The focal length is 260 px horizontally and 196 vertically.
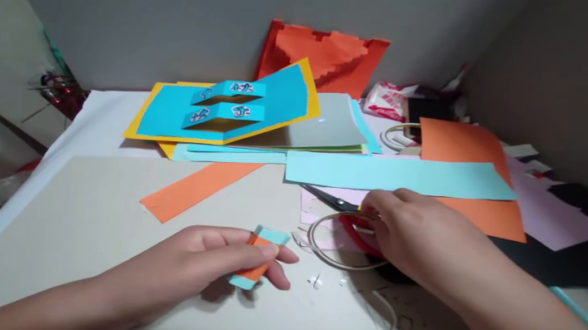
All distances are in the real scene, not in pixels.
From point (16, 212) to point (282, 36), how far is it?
1.693ft

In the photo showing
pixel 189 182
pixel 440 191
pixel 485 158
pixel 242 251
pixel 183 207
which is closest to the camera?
pixel 242 251

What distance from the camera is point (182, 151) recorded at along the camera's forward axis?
36.3 centimetres

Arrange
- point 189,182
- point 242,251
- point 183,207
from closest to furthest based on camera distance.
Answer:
1. point 242,251
2. point 183,207
3. point 189,182

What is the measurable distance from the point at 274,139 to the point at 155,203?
0.217m

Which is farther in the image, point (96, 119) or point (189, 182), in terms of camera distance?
point (96, 119)

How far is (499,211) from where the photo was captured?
0.349m

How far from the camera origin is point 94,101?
1.608 feet

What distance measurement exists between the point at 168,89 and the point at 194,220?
1.164 feet

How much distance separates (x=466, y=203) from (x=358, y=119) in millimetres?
246

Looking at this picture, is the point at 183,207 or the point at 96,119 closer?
the point at 183,207

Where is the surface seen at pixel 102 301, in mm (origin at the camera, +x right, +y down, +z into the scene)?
(-107, 102, 117)

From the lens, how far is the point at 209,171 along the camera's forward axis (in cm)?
33.8

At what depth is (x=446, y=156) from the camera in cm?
42.4

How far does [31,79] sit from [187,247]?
1.857 meters

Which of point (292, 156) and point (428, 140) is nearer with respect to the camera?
point (292, 156)

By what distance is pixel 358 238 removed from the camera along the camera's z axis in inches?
11.31

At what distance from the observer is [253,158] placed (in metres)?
0.371

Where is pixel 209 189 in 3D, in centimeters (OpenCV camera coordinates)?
(-10.6, 4.0, 31.0)

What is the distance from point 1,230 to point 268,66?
518mm

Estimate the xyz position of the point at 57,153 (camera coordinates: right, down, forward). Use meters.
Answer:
(-0.360, -0.027, 0.344)

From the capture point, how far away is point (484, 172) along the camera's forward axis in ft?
1.315

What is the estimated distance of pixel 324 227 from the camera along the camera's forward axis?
29.1 centimetres
